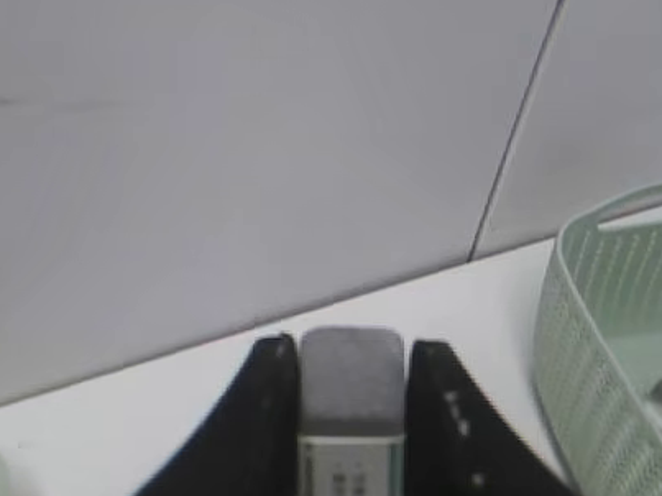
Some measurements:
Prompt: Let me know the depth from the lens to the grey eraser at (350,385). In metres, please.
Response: Around 0.106 metres

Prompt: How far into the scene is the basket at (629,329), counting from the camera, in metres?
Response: Around 0.447 metres

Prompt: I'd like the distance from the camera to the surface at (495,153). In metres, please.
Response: Around 0.418 metres

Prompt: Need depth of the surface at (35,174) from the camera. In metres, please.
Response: Around 0.300 metres

